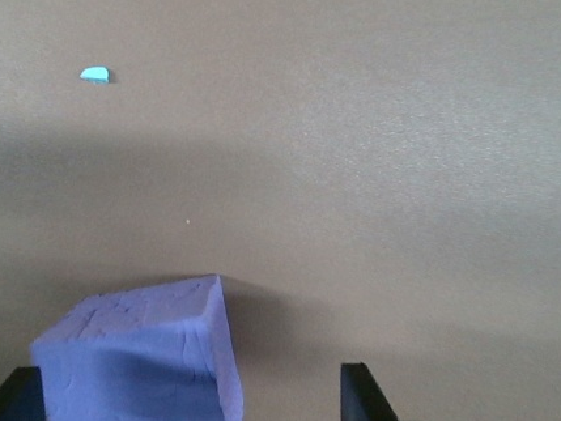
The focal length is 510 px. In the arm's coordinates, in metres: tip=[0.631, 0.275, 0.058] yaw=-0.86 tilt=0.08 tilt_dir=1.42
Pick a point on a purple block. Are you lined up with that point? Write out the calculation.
Purple block: at (145, 396)
Going straight down, the gripper lands at: (194, 365)
Offset right in the image ≈ -0.016 m
Offset up in the image ≈ -0.011 m
Image right, in the arm's axes = (cos(yaw), sin(yaw)) = (cos(-0.86), sin(-0.86)) = (0.652, -0.758)
Image up, in the arm's axes = (-sin(yaw), cos(yaw)) = (0.758, 0.652)
Move = offset right × image right + offset up × image up = -0.016 × (0.652, -0.758) + (-0.011) × (0.758, 0.652) = (-0.019, 0.005) m
Target = tip + move = (0.631, 0.275) + (-0.019, 0.005) = (0.612, 0.280) m
Length of the move = √((-0.019)² + 0.005²) = 0.01965 m
Lined up (within 0.02 m)? 0.01965 < 0.02, so yes
